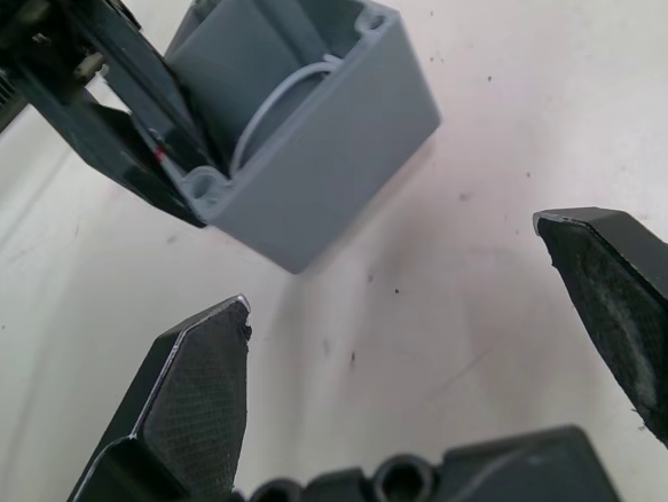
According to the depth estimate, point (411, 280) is 14.5 cm from the camera.
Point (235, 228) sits 11.4 cm from the camera.
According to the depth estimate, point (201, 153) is 12.1 cm from the camera.
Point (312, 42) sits 14.8 cm from the camera.
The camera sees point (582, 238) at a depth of 8.0 cm.
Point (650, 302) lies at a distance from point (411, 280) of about 8.5 cm.
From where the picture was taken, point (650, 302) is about 6.2 cm away.
